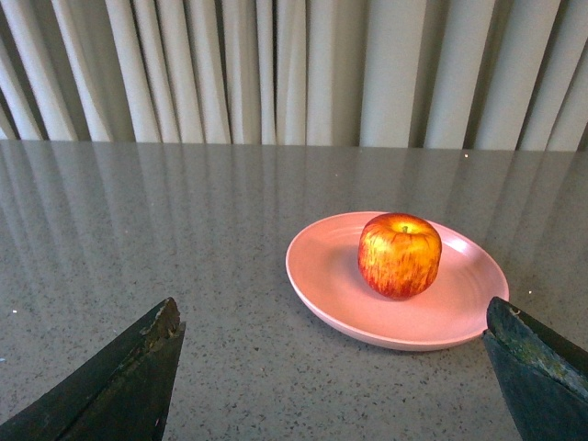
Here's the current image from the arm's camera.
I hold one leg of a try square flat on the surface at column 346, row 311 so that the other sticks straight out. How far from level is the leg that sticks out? About 88 degrees
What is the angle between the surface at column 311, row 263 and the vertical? About 58 degrees
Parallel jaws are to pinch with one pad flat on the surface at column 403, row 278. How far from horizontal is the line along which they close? About 2 degrees
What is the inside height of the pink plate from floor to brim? About 0.9 inches
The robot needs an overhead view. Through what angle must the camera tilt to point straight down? About 62 degrees
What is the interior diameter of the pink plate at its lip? About 7.3 inches
